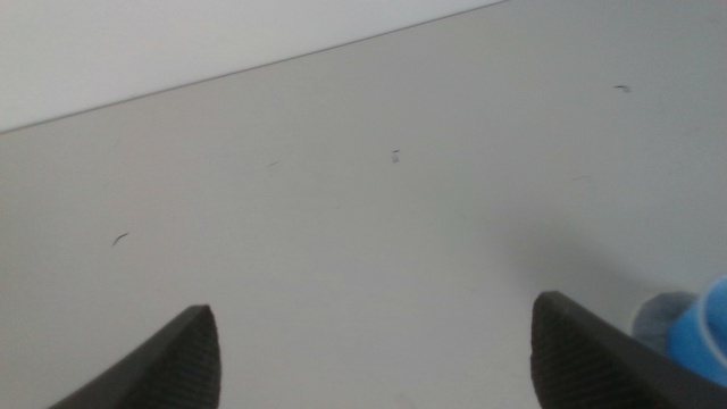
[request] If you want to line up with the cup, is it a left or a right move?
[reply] right
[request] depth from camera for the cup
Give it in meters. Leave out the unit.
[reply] 0.326
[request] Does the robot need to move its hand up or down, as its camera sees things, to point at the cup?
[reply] down
